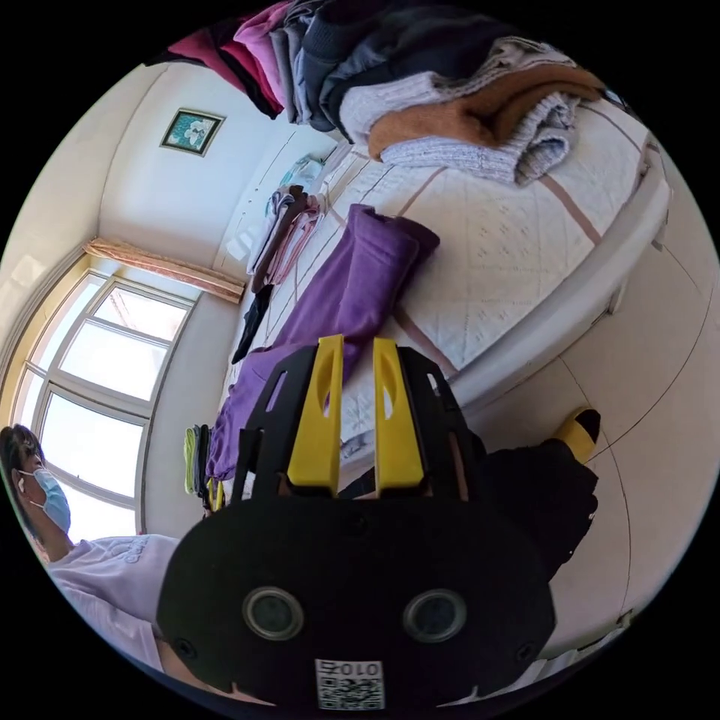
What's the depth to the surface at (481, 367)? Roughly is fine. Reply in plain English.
The range from the camera to the surface at (481, 367) is 0.2 m.
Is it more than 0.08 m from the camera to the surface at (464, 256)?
Yes
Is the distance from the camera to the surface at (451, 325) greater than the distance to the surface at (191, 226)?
No
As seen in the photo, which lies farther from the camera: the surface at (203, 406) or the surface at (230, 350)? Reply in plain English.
From the camera's viewpoint, the farther of the surface at (203, 406) and the surface at (230, 350) is the surface at (230, 350).
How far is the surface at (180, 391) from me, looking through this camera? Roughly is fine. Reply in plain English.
From the lens, the surface at (180, 391) is about 1.3 m away.
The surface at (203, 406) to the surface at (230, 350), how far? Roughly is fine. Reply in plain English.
The surface at (203, 406) and the surface at (230, 350) are 0.5 m apart.
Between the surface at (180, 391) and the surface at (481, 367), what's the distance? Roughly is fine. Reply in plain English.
The direct distance between the surface at (180, 391) and the surface at (481, 367) works out to 1.8 m.
